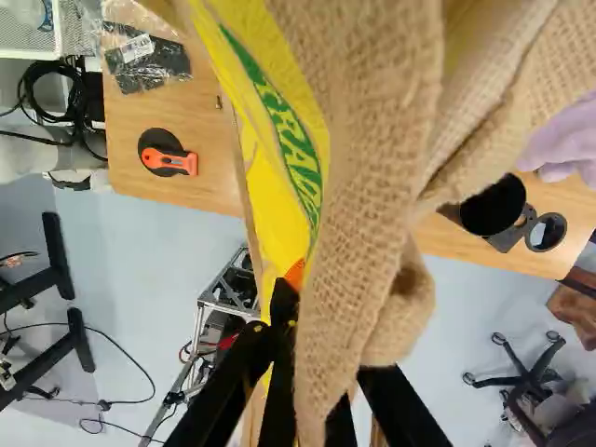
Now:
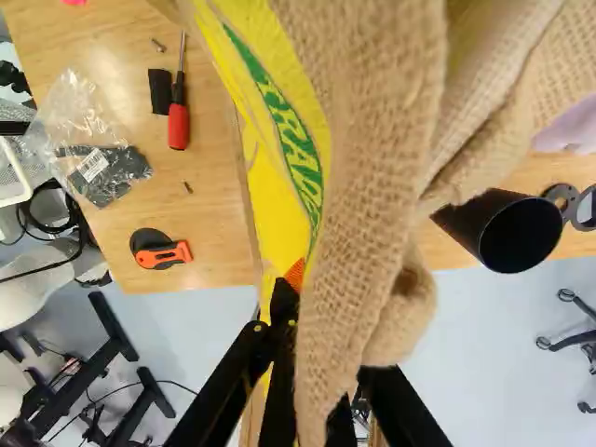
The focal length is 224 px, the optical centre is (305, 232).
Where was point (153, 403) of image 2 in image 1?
[73, 351]
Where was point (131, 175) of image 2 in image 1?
[169, 71]
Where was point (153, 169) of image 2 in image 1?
[192, 73]
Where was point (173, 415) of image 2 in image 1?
[92, 370]
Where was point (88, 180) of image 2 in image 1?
[126, 60]
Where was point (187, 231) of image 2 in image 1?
[201, 145]
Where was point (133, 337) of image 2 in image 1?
[75, 273]
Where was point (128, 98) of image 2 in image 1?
hidden
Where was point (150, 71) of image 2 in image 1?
out of view
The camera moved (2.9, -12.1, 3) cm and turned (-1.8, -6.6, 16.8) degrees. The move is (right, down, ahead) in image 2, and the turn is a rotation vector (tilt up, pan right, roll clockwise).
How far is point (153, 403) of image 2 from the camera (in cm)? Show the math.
Match in image 1: (73, 351)
Lens distortion: too large to triangulate
Depth ~ 174.6 cm
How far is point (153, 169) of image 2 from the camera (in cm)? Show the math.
Match in image 1: (192, 73)
Lens distortion: small
Without the rotation = (192, 73) rotated by (1.8, 6.6, -16.8) degrees = (181, 107)
Parallax in y = 107 - 169 = -62 px
Pixels from centre = 107 - 232 = -125 px
Depth = (focal length * move down - pixels from centre * move ahead) / parallax = (224 * (-12.1) - (-125) * 3) / (-62) = (-2710.4 - (-375)) / (-62) = -2335.4 / (-62) = 37.7 cm
